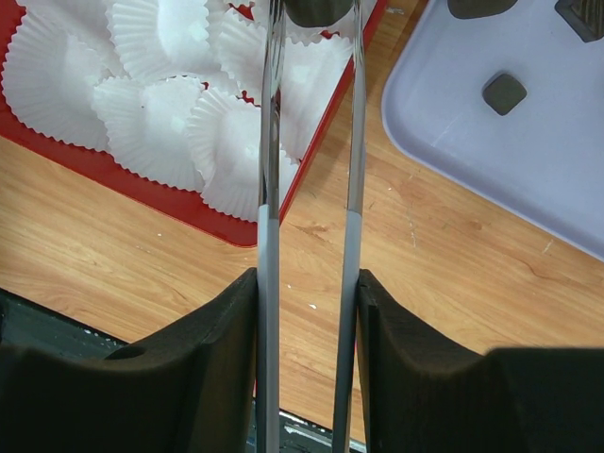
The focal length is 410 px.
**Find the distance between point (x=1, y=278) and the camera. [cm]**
About 38.7cm

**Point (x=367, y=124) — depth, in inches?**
About 9.8in

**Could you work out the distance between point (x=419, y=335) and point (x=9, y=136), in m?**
About 0.255m

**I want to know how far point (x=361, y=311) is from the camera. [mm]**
About 114mm

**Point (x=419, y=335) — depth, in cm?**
About 8.3cm

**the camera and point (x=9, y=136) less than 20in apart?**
Yes

